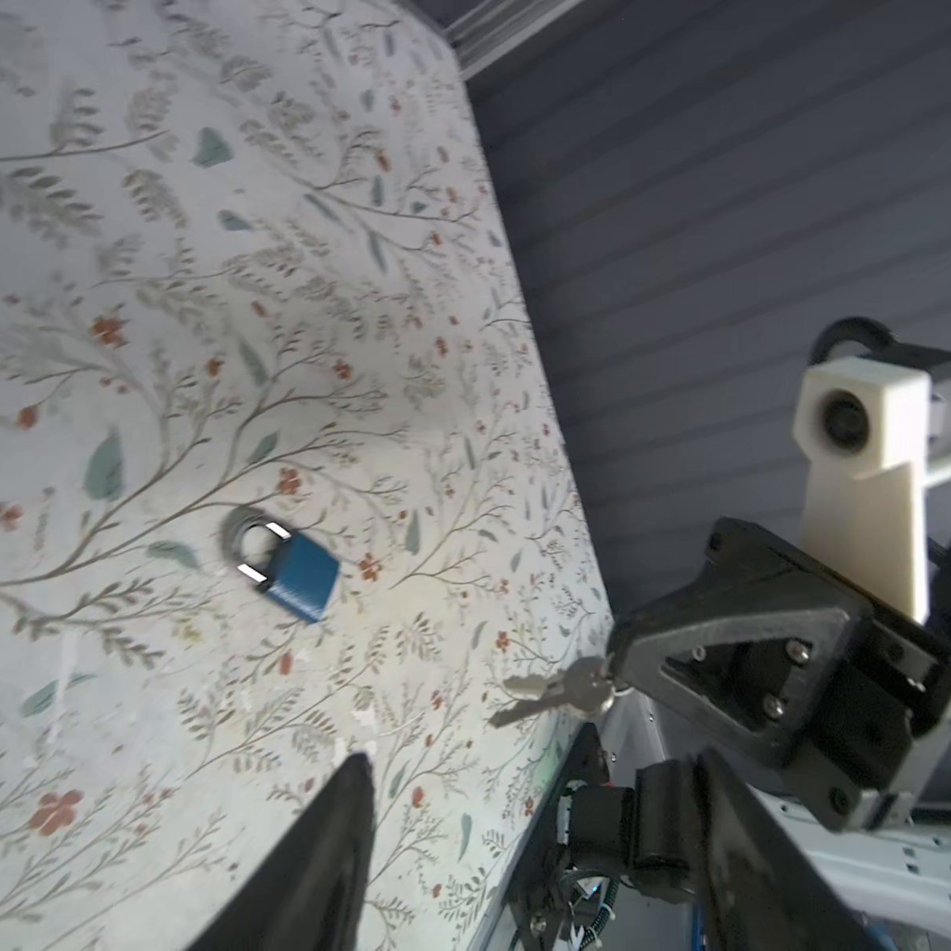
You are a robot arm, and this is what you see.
Within the frame, could more equal-width items be lined up side by side to the left of the blue padlock at (294,576) than to its right? Answer: No
Would a camera move just long enough to touch the silver key at (579,688) be too short to touch the blue padlock at (294,576)? Answer: Yes
Would tapping the blue padlock at (294,576) from the left move it closer to the middle of the image? Answer: Yes
Is the sign of range_to(the silver key at (579,688)) minus range_to(the blue padlock at (294,576)) negative or positive? Answer: Negative
